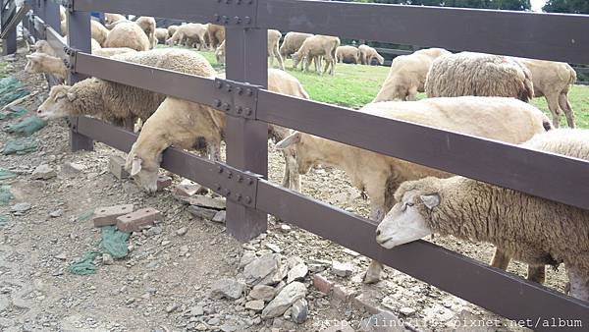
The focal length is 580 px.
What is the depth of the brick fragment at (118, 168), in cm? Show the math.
Endpoints: (118, 155), (118, 179)
True size: about 22.9 cm
Apparent size = 179 - 155 = 24 px
Depth = focal length * true size / apparent size = 580 * 22.9 / 24 = 553.4 cm
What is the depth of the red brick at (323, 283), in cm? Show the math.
Endpoints: (312, 278), (332, 289)
True size: about 14.9 cm
Apparent size = sqrt((332 - 312)^2 + (289 - 278)^2) = 23 px
Depth = focal length * true size / apparent size = 580 * 14.9 / 23 = 375.7 cm
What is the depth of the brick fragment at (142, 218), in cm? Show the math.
Endpoints: (117, 227), (160, 211)
True size: about 37.3 cm
Apparent size = sqrt((160 - 117)^2 + (227 - 211)^2) = 46 px
Depth = focal length * true size / apparent size = 580 * 37.3 / 46 = 470.3 cm
